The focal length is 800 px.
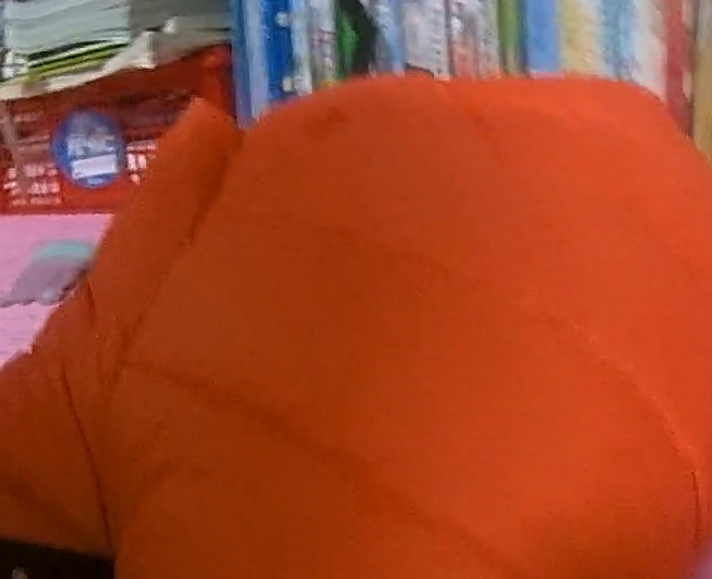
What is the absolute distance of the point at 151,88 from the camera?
687 millimetres

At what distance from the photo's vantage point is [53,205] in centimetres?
80.3

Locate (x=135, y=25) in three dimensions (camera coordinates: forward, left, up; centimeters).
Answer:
(60.9, 17.6, 21.0)

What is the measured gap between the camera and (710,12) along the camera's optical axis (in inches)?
19.67

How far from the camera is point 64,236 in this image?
710 mm

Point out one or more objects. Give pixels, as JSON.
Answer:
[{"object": "jacket", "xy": [424, 377]}]

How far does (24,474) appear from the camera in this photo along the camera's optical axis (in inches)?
8.12

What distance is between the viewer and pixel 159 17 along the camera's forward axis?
2.051 ft

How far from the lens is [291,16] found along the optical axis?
618 millimetres

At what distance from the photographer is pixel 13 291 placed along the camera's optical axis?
563mm
